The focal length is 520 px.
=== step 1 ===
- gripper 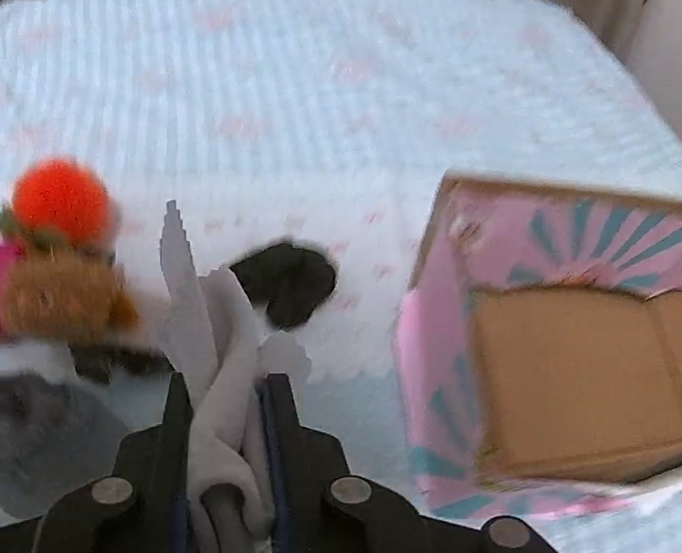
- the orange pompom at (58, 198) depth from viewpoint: 0.29 meters
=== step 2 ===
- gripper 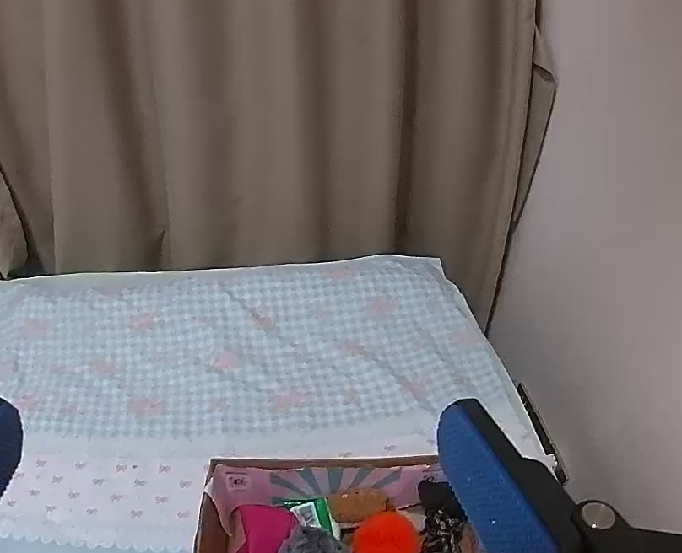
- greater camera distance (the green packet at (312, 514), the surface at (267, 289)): the surface at (267, 289)
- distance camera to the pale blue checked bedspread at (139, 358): 0.72 meters
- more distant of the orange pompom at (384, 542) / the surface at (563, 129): the surface at (563, 129)
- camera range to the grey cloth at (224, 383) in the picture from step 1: 0.10 meters
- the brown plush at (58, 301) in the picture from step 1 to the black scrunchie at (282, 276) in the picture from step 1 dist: 0.14 meters
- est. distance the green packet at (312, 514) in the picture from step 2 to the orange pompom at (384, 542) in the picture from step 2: 0.09 meters
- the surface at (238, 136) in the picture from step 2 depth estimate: 0.88 meters
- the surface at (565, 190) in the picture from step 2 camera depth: 0.81 meters
